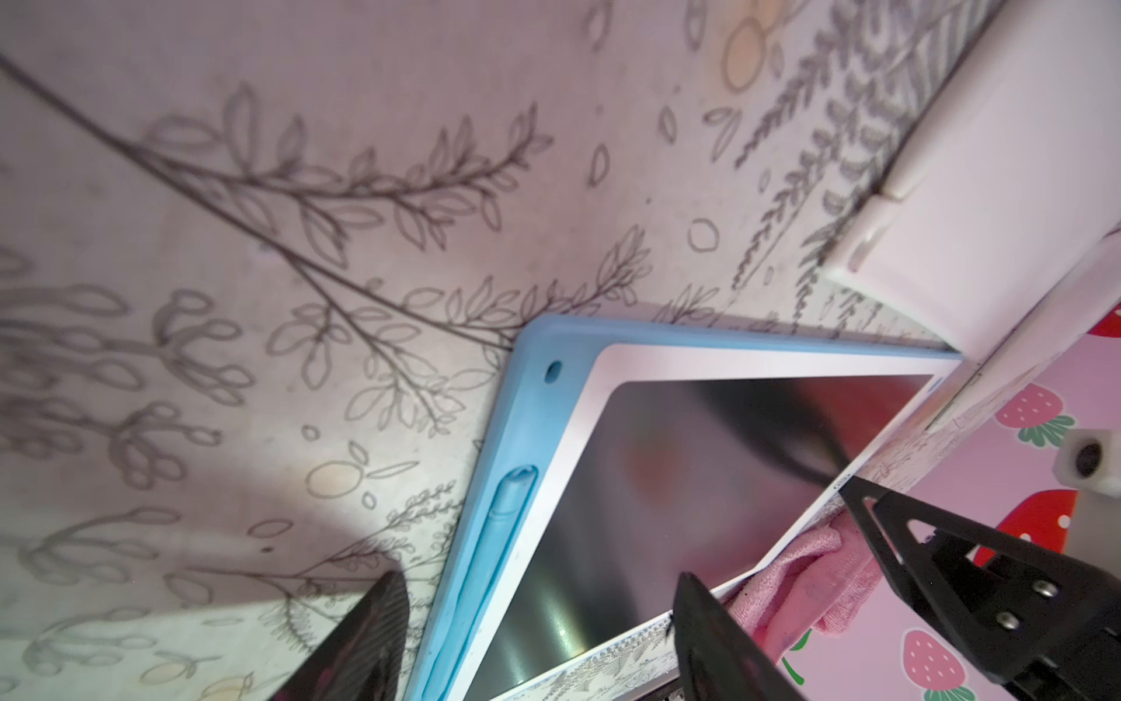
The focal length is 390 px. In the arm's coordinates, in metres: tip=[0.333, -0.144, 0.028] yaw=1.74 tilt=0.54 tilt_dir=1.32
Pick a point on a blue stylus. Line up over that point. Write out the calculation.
Blue stylus: pixel (503, 533)
Spot straight below the gripper: (527, 539)
Error right in the image ≈ -0.006 m
Error up in the image ≈ 0.006 m
Image right, in the arm's axes = (cos(yaw), sin(yaw)) = (cos(1.74), sin(1.74)) = (-0.168, 0.986)
Image up, in the arm's axes = (-sin(yaw), cos(yaw)) = (-0.986, -0.168)
Move = error right × image right + error up × image up = -0.006 × (-0.168, 0.986) + 0.006 × (-0.986, -0.168) = (-0.005, -0.007) m
Target = tip + move = (0.333, -0.144) + (-0.005, -0.007) = (0.328, -0.151) m
Distance to move = √((-0.005)² + (-0.007)²) = 0.009 m
Lined up to begin with (within 0.02 m)? 0.009 < 0.02, so yes
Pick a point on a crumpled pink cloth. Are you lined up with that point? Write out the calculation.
Crumpled pink cloth: pixel (807, 572)
Spot straight below the gripper: (527, 539)
Error right in the image ≈ 0.260 m
Error up in the image ≈ -0.256 m
Image right, in the arm's axes = (cos(yaw), sin(yaw)) = (cos(1.74), sin(1.74)) = (-0.168, 0.986)
Image up, in the arm's axes = (-sin(yaw), cos(yaw)) = (-0.986, -0.168)
Move = error right × image right + error up × image up = 0.260 × (-0.168, 0.986) + (-0.256) × (-0.986, -0.168) = (0.209, 0.299) m
Target = tip + move = (0.333, -0.144) + (0.209, 0.299) = (0.542, 0.155) m
Distance to move = √(0.209² + 0.299²) = 0.365 m
Lined up (within 0.02 m)? 0.365 ≥ 0.02, so no
